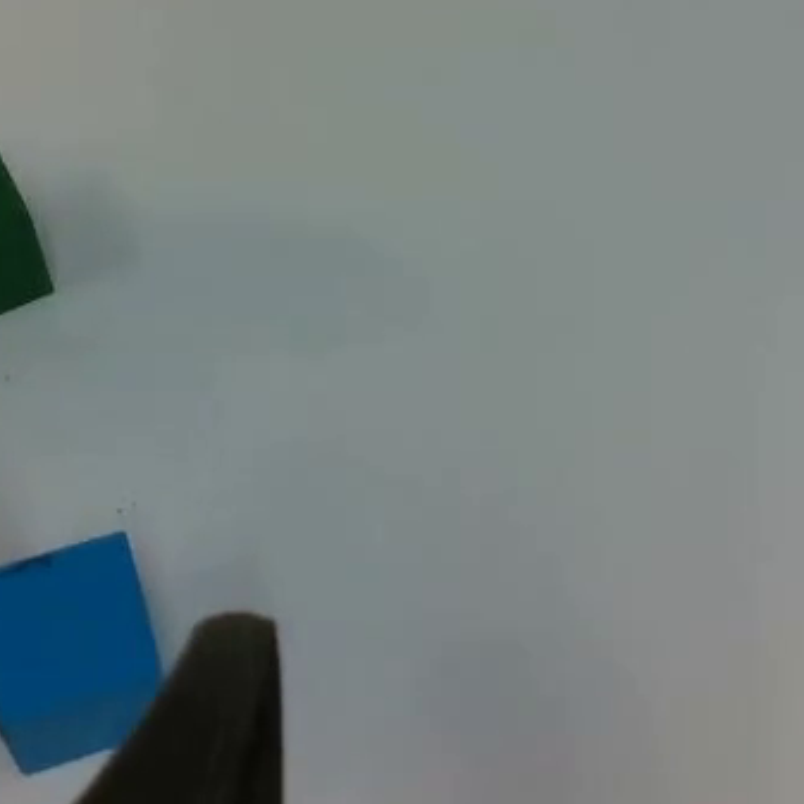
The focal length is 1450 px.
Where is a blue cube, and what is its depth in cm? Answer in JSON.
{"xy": [63, 621], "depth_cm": 43.9}
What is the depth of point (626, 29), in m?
0.651
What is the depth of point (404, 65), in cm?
63.9
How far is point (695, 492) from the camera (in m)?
0.518
